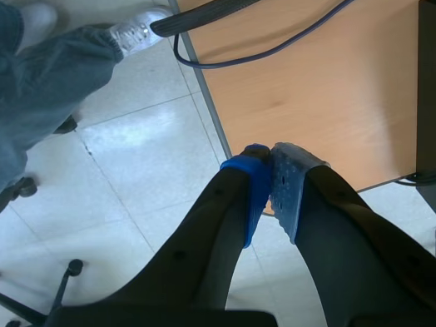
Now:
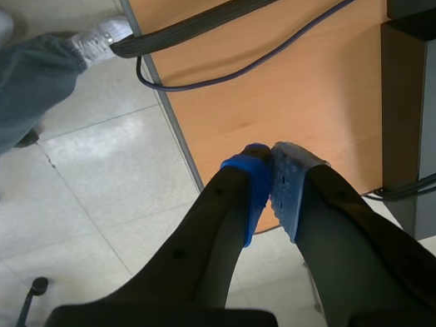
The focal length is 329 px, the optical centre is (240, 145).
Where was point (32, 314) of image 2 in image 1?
[68, 294]
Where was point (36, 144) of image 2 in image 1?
[74, 131]
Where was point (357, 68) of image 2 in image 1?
[392, 47]
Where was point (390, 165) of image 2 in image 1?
[425, 149]
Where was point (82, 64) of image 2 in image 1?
[119, 54]
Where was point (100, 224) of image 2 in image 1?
[131, 210]
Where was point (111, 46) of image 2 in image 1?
[151, 25]
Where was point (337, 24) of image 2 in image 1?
[373, 2]
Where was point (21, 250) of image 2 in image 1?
[59, 232]
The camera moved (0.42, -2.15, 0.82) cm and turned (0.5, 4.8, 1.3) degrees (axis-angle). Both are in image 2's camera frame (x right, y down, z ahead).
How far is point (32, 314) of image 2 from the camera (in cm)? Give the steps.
In image 1: (68, 294)
Lens distortion: small
Corrected for the turn = (68, 294) rotated by (-0.5, -4.8, -1.3) degrees = (34, 309)
Shift in y = 309 − 314 = -5 px, too small to triangulate
Depth ≈ 161.6 cm
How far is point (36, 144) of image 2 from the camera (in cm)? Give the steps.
In image 1: (74, 131)
Lens distortion: small
Corrected for the turn = (74, 131) rotated by (-0.5, -4.8, -1.3) degrees = (38, 138)
Shift in y = 138 − 144 = -6 px, too small to triangulate
Depth ≈ 113.4 cm
